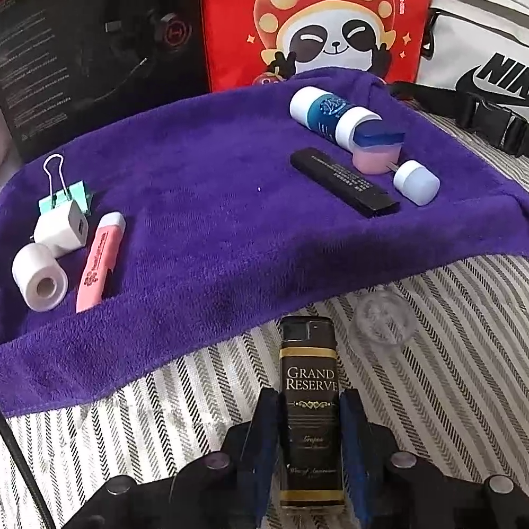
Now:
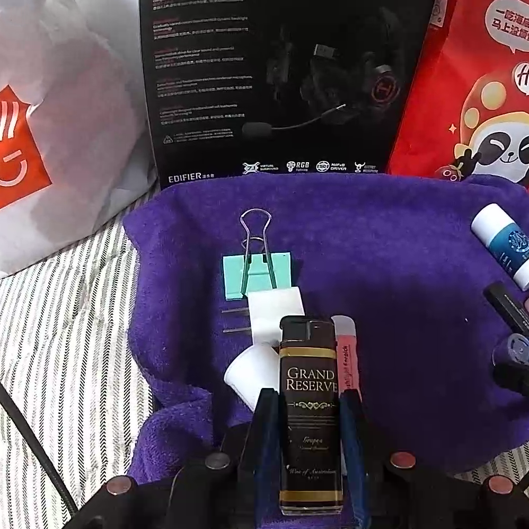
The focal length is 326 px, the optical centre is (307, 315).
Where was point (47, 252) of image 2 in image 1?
out of view
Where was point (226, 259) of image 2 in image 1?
[41, 203]
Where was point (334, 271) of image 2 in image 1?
[132, 187]
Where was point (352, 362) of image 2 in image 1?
[106, 243]
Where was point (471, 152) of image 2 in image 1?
[283, 54]
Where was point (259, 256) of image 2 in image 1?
[61, 192]
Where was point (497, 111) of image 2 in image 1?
[296, 7]
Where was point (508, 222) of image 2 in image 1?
[322, 94]
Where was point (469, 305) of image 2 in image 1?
[271, 176]
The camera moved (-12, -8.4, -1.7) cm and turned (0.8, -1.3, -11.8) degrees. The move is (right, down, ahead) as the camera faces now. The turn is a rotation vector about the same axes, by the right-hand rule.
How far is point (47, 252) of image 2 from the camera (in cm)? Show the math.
Same point in image 1: out of view, so can't triangulate
Depth by eye ≈ 19.8 cm
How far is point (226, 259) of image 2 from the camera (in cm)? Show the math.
Same point in image 1: (41, 203)
Lens distortion: too large to triangulate
Depth by eye ≈ 18.9 cm
